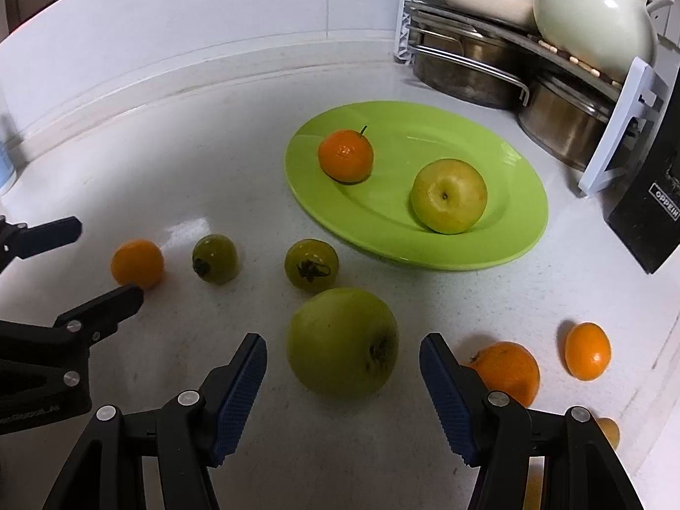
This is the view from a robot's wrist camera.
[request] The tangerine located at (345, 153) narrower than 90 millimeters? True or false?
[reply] True
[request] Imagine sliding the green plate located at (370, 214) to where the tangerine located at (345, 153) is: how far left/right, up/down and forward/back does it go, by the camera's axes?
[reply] 16 millimeters to the left, 43 millimeters up, 5 millimeters forward
